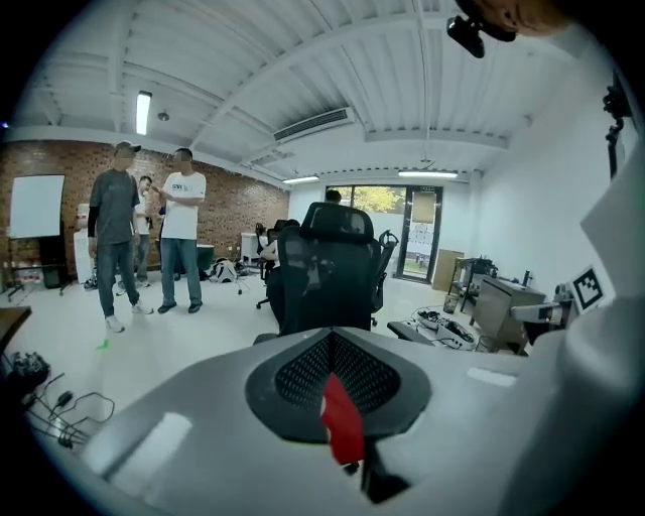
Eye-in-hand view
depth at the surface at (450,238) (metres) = 2.97
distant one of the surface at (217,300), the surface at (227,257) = surface at (227,257)
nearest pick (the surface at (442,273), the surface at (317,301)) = surface at (317,301)
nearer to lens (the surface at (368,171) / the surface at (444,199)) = surface at (444,199)
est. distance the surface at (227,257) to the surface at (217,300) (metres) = 2.28
